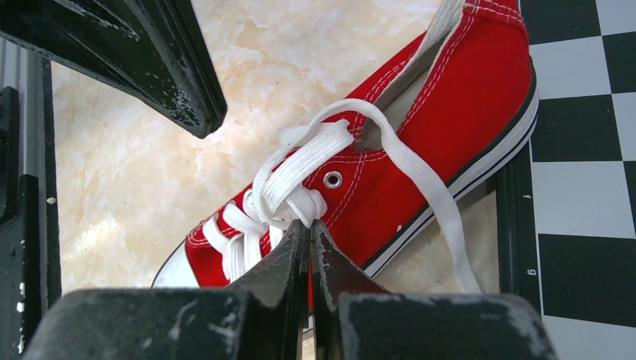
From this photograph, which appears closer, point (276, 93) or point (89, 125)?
point (276, 93)

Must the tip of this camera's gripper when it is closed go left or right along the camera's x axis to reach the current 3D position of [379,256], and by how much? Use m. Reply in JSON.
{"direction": "right", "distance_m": 0.033}

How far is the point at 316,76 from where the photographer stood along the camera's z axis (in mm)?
253

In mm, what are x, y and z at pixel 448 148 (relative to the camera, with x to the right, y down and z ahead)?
(58, -15, 143)

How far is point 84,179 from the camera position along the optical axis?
311 millimetres

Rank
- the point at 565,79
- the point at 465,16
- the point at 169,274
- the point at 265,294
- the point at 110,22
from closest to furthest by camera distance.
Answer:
1. the point at 265,294
2. the point at 110,22
3. the point at 465,16
4. the point at 565,79
5. the point at 169,274

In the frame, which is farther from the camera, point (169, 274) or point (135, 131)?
point (135, 131)

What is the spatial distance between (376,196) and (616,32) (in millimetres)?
153

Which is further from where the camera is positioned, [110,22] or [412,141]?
[412,141]

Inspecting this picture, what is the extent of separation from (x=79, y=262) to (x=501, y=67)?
33.5cm

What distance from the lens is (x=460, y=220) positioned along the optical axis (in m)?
0.149

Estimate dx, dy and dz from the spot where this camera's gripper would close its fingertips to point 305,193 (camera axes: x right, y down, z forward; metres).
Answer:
(-0.002, -0.016, 0.000)

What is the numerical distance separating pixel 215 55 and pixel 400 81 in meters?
0.220

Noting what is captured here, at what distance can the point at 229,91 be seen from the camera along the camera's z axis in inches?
11.06

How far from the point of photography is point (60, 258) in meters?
0.292

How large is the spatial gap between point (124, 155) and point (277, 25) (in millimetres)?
185

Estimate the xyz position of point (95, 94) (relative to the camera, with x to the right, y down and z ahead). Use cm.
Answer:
(-24.5, -9.7, 35.3)

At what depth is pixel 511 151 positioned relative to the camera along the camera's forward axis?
152 millimetres

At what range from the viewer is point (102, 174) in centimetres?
30.3

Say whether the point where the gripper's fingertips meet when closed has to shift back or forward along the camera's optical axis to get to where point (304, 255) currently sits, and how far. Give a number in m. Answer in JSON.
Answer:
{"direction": "back", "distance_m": 0.045}

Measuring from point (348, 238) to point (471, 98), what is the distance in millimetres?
83

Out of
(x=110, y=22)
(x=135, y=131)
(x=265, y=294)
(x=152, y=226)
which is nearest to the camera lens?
(x=265, y=294)

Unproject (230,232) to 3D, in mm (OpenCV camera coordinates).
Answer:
(-47, 27, 174)

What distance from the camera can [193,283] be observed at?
0.182 meters

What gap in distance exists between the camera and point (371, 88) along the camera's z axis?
14.7 cm

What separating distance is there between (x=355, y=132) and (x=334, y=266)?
7.6 cm

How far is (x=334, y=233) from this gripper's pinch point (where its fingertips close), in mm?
15
